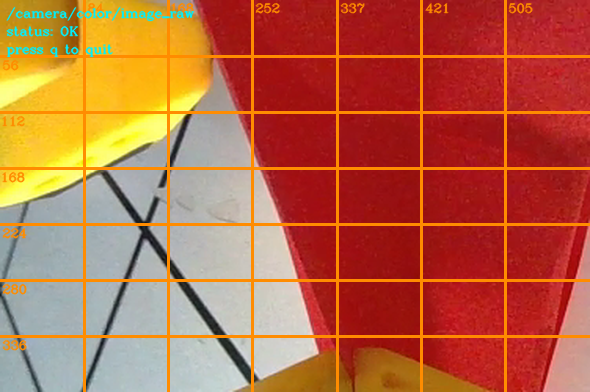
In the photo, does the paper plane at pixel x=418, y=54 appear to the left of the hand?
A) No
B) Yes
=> A)
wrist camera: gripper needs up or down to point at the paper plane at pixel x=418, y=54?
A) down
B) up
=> B)
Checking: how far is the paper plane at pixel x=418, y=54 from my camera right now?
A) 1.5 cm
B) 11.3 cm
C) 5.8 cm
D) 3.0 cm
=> B)
